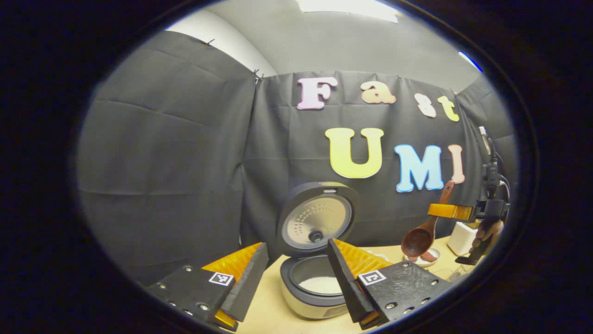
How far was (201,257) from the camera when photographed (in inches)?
20.69

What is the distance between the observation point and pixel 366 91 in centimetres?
82.8

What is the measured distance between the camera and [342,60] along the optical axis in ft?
5.826

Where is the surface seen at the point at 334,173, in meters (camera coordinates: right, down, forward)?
(0.204, 0.032, 0.792)

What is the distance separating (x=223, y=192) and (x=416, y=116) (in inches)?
53.31

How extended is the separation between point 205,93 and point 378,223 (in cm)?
131.4

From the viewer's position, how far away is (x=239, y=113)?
89.7cm

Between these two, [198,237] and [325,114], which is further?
[325,114]

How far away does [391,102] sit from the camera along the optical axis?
2.498ft

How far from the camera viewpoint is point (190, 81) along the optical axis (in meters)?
0.511

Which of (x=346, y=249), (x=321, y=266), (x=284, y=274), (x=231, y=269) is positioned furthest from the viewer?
(x=321, y=266)

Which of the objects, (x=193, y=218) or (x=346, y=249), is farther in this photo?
(x=193, y=218)

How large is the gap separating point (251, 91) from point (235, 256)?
1.237 meters

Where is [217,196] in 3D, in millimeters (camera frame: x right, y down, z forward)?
(-434, 171, 708)

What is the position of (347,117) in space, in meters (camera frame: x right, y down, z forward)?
(0.315, -0.363, 0.831)

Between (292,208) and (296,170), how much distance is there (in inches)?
20.68

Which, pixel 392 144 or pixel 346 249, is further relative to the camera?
pixel 392 144

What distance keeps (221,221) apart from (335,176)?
704 millimetres

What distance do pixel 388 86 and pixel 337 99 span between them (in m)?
0.454

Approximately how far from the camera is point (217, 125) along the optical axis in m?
0.740

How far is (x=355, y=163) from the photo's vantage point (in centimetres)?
76.7

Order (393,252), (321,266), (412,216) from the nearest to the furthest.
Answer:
1. (321,266)
2. (393,252)
3. (412,216)

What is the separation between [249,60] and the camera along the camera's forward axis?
59.15 inches
